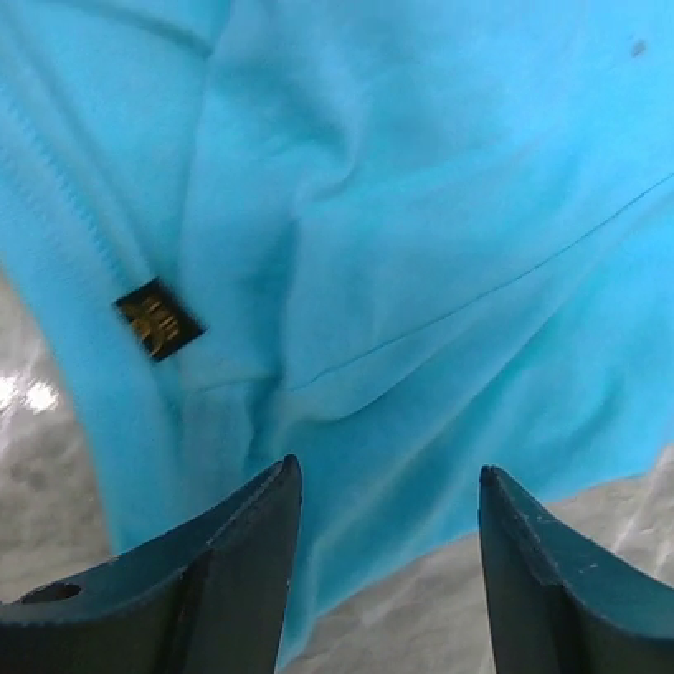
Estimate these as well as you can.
> Imagine arms parked at each side of the frame. Which arm, right or left, would need to stretch less to reach the turquoise cloth at (545, 240)?
right
> Swinging the camera to the left, is the turquoise cloth at (545, 240) lost from view later or earlier than the middle of the current shot?
earlier
